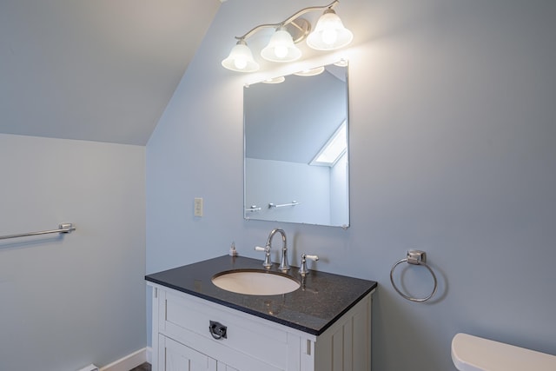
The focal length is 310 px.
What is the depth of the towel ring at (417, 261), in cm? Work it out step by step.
Opposite edges: (414, 249), (414, 302)
Real span ≈ 20.2 cm
Span in pixels = 302 − 249 = 53 px
Distance = focal length × real span / span in pixels = 310 × 20.2 / 53 = 118.2 cm
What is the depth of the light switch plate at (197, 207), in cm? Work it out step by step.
Opposite edges: (198, 197), (198, 217)
Real span ≈ 12.1 cm
Span in pixels = 217 − 197 = 20 px
Distance = focal length × real span / span in pixels = 310 × 12.1 / 20 = 187.6 cm
